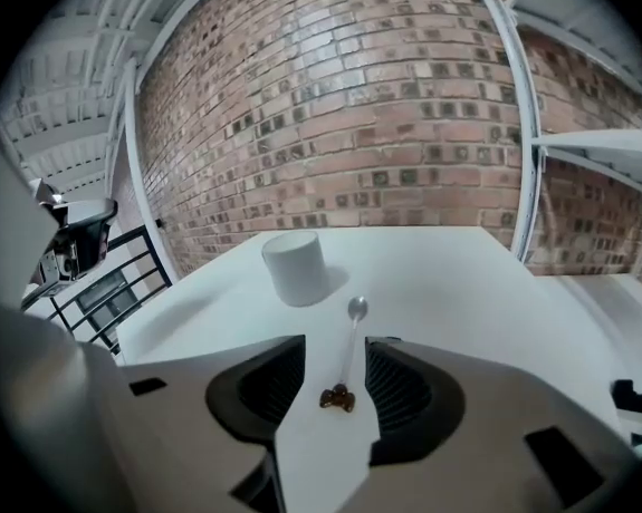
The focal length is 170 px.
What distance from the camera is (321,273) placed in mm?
243

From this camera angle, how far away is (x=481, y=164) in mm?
306

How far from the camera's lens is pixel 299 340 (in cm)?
10.5

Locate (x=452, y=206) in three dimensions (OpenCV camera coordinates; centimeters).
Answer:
(38.1, -14.6, 39.5)

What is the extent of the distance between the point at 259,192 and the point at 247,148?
0.186 m

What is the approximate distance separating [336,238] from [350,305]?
0.929 feet

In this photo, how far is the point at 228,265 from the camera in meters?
0.445

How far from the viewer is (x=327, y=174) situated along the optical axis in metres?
0.511

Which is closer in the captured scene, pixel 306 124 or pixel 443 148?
pixel 443 148

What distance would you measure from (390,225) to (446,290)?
13.12 inches

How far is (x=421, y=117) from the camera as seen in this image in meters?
0.325

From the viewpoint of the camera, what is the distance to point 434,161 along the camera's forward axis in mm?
365

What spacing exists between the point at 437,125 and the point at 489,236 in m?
0.328

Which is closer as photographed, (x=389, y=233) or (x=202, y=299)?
(x=202, y=299)

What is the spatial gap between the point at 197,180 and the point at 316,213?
2.524 feet

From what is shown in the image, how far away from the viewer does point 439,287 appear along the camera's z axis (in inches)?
8.57

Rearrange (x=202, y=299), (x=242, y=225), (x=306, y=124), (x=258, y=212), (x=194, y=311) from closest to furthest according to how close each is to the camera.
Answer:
1. (x=194, y=311)
2. (x=202, y=299)
3. (x=306, y=124)
4. (x=258, y=212)
5. (x=242, y=225)

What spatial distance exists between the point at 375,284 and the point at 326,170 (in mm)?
414

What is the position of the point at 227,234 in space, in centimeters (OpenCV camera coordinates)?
(-52.1, -11.9, 87.5)

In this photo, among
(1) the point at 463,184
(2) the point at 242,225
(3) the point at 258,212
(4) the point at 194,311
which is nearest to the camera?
(4) the point at 194,311

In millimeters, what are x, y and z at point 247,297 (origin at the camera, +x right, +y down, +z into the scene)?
(-136, 75, 295)

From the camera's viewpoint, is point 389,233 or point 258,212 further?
point 258,212

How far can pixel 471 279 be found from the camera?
211 mm
